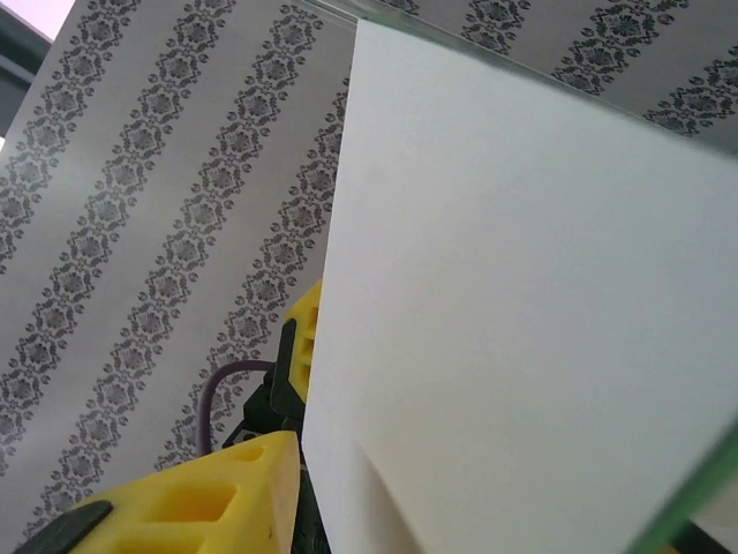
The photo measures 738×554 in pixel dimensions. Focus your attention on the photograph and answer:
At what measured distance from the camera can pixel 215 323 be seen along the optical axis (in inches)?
26.24

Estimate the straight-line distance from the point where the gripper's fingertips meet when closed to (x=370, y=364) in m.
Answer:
0.025

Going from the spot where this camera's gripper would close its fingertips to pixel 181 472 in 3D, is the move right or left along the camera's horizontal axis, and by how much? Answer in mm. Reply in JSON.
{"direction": "left", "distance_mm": 31}

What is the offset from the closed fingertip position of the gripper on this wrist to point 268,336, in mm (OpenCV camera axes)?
(-148, 44, 570)

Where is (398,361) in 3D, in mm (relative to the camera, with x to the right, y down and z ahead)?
(6, 18, 100)

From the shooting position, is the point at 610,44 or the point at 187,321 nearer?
the point at 610,44

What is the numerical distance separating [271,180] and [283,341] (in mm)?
520

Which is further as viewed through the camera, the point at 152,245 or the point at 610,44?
the point at 152,245

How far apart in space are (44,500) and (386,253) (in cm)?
81.6

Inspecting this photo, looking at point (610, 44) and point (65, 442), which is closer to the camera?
point (610, 44)

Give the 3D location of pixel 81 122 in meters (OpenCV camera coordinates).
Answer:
(-0.437, -0.241, 0.682)

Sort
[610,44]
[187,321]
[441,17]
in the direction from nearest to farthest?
[610,44] < [441,17] < [187,321]

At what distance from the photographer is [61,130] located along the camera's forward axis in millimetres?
682

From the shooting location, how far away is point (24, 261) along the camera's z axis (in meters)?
0.680

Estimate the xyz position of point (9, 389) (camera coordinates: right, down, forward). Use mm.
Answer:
(-542, 162, 676)

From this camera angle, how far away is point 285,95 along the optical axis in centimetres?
67.1

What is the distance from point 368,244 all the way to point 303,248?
0.551 metres

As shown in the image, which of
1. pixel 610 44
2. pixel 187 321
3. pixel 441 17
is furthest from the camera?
pixel 187 321

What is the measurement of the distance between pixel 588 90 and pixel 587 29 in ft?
0.368

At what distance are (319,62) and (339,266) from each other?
2.028 ft

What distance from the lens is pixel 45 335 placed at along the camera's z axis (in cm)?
67.6

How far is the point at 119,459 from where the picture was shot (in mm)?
667

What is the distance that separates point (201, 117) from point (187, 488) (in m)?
0.702

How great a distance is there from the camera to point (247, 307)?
26.19 inches

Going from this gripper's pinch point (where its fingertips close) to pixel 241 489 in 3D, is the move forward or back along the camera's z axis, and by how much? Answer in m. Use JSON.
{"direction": "back", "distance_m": 0.025}

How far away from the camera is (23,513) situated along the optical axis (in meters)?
0.671

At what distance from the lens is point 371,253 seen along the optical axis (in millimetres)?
119
